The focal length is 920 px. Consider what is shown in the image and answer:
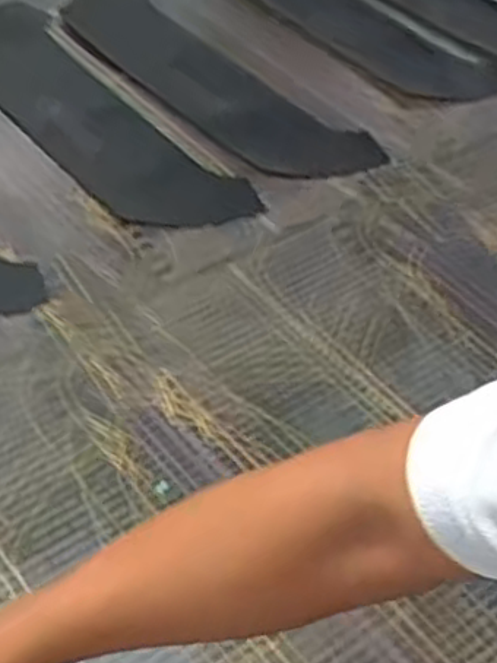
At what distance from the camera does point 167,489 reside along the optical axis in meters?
0.72

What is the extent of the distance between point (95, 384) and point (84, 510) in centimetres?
13.3

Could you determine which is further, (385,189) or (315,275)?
(385,189)

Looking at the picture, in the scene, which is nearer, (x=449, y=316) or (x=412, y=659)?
(x=412, y=659)

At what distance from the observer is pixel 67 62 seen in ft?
3.73

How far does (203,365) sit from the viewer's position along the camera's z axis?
82.0cm

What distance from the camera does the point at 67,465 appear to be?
0.74m

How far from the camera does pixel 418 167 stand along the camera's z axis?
1.05m

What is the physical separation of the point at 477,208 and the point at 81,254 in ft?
1.38

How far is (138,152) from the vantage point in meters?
1.04

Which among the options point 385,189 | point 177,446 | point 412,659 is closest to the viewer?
point 412,659

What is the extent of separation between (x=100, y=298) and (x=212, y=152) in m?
0.25

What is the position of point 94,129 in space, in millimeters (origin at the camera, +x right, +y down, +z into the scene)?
(-165, -212, 1044)

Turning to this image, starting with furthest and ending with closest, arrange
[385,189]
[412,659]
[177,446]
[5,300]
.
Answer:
[385,189]
[5,300]
[177,446]
[412,659]

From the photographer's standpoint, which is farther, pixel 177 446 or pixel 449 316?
pixel 449 316

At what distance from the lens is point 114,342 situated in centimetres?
83.4

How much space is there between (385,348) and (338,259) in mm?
127

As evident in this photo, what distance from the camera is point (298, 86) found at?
113.5 cm

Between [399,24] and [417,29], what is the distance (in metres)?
0.03

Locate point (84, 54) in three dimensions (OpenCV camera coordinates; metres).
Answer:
(-0.194, -0.319, 1.162)

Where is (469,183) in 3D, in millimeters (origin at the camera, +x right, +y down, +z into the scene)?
(246, -159, 1055)

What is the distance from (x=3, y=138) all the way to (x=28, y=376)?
13.46 inches

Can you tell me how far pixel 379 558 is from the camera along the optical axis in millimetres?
383
